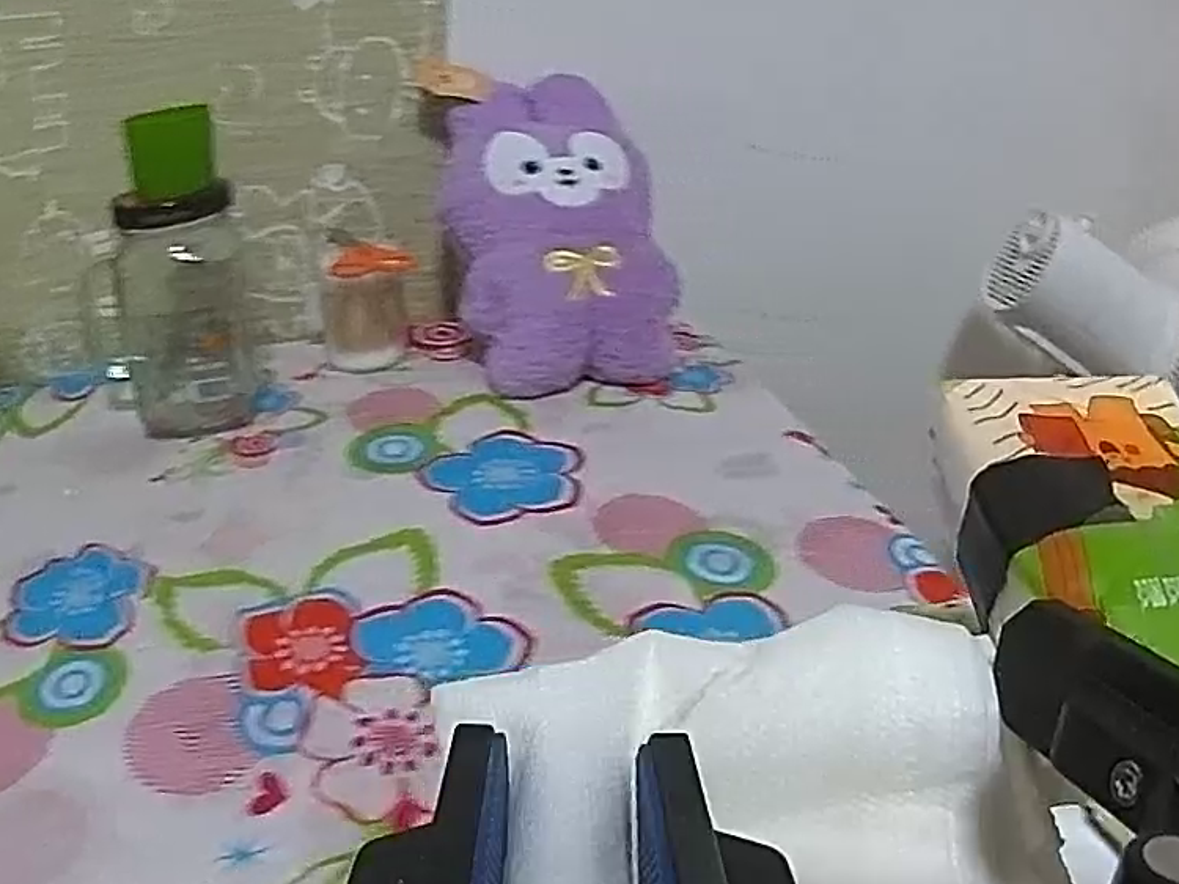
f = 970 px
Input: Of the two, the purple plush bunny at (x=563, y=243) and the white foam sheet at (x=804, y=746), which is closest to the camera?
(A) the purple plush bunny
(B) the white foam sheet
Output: B
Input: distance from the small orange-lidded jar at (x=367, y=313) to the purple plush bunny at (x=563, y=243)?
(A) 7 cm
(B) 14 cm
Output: B
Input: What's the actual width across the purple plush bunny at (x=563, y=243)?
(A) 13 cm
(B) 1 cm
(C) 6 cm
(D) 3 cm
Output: A
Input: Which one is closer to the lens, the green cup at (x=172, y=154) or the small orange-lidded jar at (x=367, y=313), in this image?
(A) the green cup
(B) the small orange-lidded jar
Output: A
